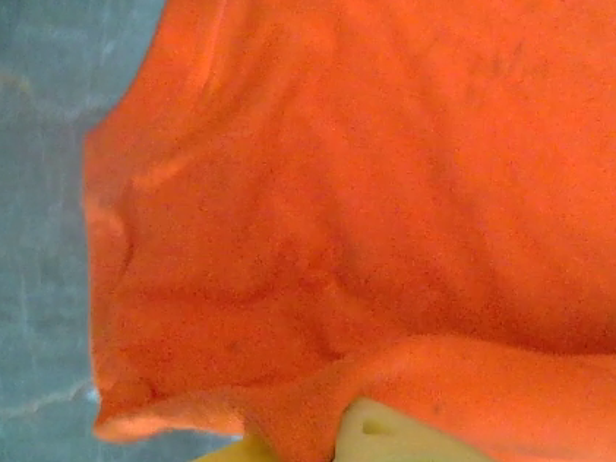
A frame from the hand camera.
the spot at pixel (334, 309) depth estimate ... 24.9 cm.
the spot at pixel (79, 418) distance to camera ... 25.5 cm.
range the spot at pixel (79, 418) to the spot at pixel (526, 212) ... 21.5 cm.
